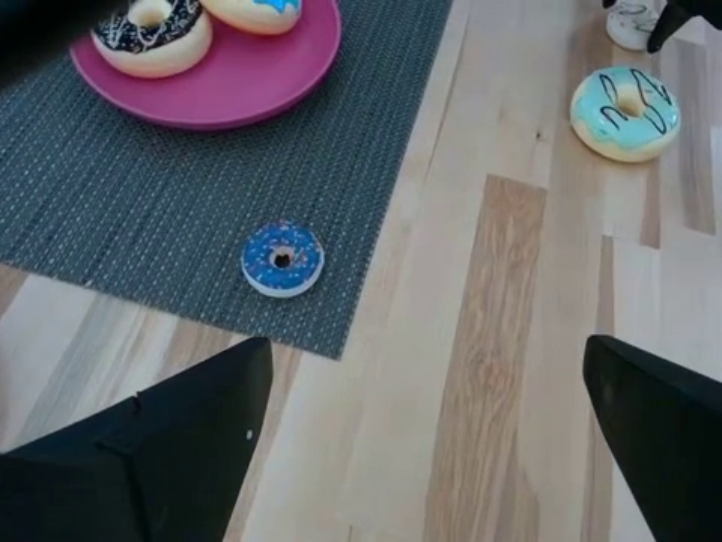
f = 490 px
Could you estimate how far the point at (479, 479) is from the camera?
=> 10.5 inches.
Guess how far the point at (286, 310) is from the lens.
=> 11.9 inches.
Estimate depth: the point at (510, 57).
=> 16.2 inches.
